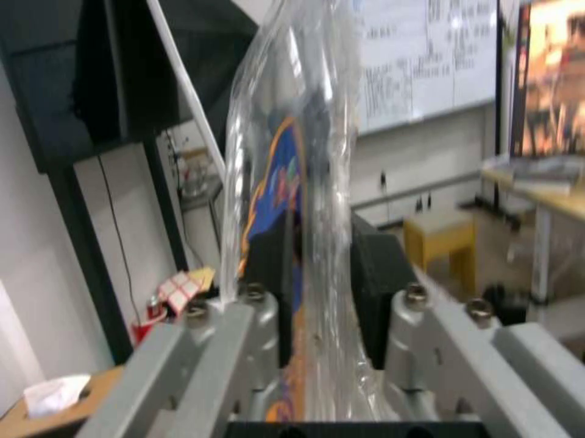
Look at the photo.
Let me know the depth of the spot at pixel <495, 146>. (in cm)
281.3 centimetres

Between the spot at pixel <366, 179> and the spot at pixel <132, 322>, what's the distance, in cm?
240.0 centimetres

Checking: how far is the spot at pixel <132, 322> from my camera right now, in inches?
40.2 inches

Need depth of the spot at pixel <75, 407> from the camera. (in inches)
21.9 inches

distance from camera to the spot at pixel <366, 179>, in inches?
116.5 inches

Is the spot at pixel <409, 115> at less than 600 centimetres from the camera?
Yes

